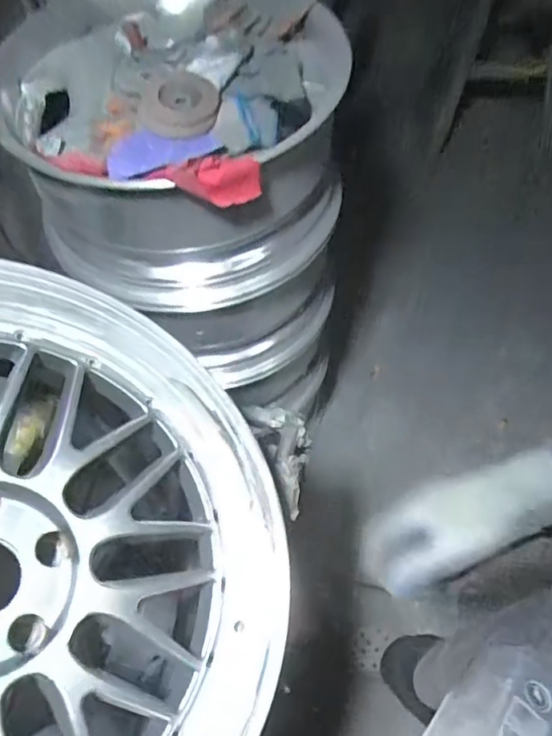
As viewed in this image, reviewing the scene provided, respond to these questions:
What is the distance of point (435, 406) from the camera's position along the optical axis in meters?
1.520

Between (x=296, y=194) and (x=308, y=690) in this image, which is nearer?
(x=296, y=194)

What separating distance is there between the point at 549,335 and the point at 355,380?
1.858 feet

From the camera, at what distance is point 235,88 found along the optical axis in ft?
2.522

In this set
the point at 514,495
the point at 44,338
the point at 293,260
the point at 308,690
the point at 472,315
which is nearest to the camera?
the point at 514,495

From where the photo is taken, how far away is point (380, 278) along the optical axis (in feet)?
4.702

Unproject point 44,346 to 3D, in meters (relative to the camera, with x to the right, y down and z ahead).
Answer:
(-0.213, -0.019, 0.526)

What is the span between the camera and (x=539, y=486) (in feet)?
1.465

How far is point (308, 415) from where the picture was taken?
147.0 centimetres

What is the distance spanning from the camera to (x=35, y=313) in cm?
51.7

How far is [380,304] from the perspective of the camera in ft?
4.776

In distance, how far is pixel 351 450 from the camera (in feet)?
4.984

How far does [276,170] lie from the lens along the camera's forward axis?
724 mm

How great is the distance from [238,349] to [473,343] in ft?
2.657

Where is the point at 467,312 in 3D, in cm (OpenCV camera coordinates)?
(51.9, -14.8, 156.0)

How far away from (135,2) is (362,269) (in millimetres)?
722

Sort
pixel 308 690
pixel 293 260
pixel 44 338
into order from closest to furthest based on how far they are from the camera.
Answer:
pixel 44 338, pixel 293 260, pixel 308 690

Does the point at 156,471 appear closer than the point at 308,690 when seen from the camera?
Yes

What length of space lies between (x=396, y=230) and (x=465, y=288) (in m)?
0.252

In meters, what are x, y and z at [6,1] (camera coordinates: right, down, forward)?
(-0.439, -0.594, 0.982)

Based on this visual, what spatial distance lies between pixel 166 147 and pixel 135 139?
0.036 m

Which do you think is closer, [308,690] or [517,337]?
[308,690]

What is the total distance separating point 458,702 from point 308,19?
867 mm
